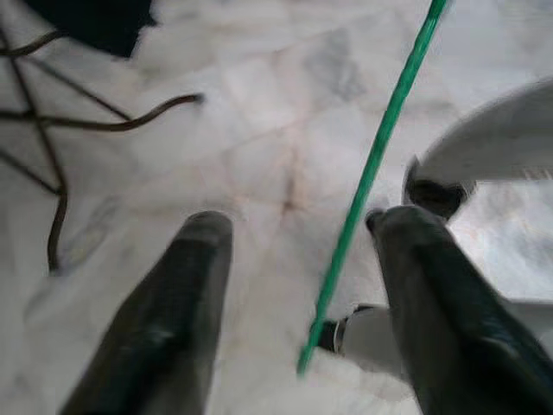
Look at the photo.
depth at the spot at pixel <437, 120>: 93 cm.
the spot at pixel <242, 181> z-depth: 93 cm.
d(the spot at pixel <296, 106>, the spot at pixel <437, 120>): 38 cm.
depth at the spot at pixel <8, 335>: 88 cm.
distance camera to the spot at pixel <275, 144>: 95 cm.
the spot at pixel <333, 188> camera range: 91 cm.
